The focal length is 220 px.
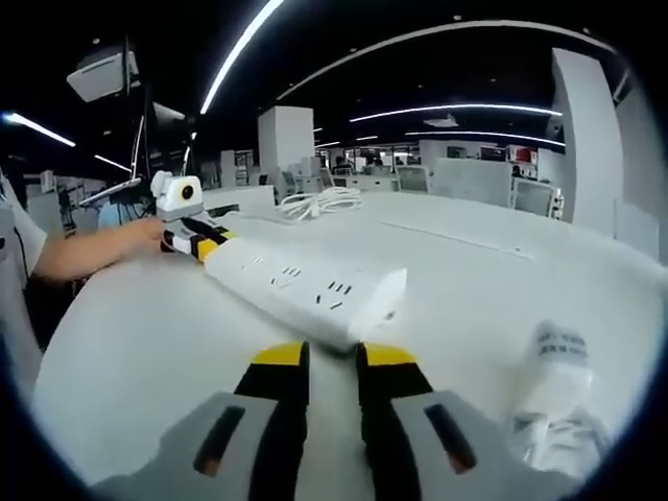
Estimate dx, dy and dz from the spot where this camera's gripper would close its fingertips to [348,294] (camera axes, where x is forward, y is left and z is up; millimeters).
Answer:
(11, 2, 26)

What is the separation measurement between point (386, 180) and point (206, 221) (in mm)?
2584

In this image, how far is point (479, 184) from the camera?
0.919 m

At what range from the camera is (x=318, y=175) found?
381.0 centimetres

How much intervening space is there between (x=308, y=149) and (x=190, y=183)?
4.616 meters

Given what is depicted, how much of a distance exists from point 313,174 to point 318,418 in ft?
13.327

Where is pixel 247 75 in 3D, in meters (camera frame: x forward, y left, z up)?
(2.838, 1.534, 3.126)

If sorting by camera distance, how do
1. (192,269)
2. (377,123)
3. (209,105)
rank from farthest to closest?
(377,123) → (209,105) → (192,269)

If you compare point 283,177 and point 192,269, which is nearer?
point 192,269

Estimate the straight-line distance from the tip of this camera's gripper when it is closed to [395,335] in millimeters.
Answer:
31

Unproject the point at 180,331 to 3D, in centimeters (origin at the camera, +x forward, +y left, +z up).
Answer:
(13.9, 12.4, -6.7)

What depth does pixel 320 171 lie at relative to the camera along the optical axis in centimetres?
380.8

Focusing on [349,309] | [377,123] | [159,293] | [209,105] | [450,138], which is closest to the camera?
[349,309]

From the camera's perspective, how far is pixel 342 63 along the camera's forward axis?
2629mm

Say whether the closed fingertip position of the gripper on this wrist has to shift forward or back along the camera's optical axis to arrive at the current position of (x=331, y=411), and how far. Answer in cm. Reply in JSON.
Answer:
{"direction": "back", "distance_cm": 4.3}

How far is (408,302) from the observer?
0.560 feet

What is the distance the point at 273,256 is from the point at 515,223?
1.818ft

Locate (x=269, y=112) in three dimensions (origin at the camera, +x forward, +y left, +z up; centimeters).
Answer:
(411.1, 141.5, 306.4)

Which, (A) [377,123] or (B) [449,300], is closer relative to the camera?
(B) [449,300]

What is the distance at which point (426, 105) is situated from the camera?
367.5cm

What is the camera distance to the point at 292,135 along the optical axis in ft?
13.906

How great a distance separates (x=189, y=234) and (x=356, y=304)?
27.3cm

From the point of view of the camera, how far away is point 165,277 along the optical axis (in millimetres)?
235

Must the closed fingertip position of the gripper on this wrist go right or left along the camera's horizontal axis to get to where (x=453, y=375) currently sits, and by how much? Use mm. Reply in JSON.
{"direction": "right", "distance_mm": 56}

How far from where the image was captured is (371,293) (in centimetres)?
13.5

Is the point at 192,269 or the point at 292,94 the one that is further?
the point at 292,94

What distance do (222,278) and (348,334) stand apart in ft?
0.499
